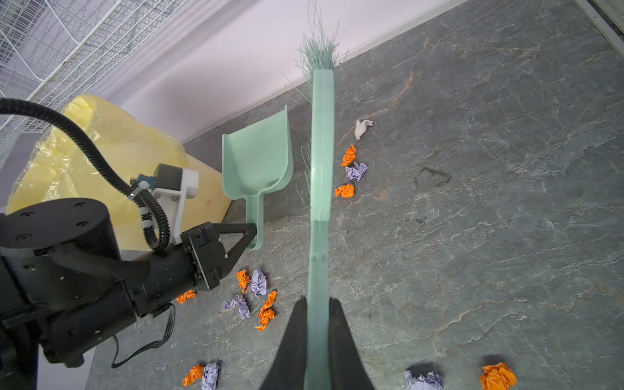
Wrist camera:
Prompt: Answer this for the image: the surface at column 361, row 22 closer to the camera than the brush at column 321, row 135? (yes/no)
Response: no

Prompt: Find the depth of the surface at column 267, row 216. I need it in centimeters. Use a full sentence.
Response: From the lens, the surface at column 267, row 216 is about 44.4 centimetres away.

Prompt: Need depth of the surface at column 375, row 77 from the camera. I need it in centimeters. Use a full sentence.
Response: The scene depth at the surface at column 375, row 77 is 42.8 centimetres.

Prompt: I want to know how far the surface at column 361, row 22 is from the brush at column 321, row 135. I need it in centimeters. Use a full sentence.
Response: Between the surface at column 361, row 22 and the brush at column 321, row 135, the distance is 47.6 centimetres.

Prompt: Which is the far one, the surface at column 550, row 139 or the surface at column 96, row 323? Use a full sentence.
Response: Of the surface at column 550, row 139 and the surface at column 96, row 323, the camera is farther from the surface at column 550, row 139.

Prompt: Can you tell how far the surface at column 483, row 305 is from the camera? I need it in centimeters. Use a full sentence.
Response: Looking through the camera, the surface at column 483, row 305 is about 25.3 centimetres away.

